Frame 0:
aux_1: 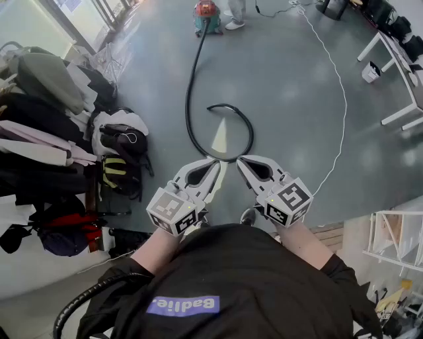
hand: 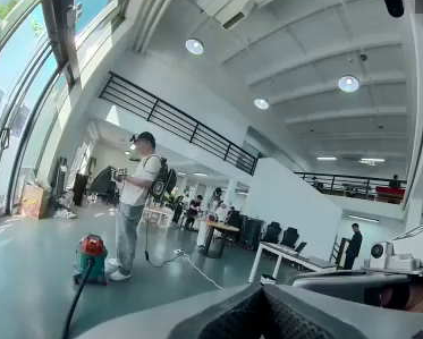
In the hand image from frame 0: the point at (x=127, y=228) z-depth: 193 cm
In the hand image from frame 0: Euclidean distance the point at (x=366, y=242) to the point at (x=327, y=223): 220 cm
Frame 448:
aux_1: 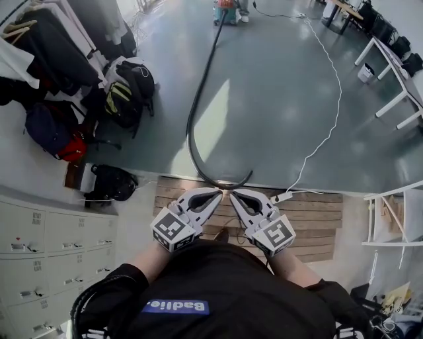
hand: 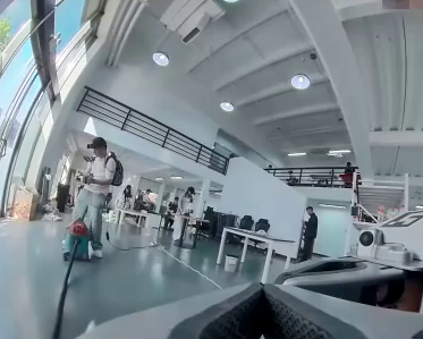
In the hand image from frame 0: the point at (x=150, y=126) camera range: 525 cm
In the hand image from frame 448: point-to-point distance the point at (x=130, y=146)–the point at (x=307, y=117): 715 cm
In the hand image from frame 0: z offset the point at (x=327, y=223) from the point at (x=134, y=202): 201 cm
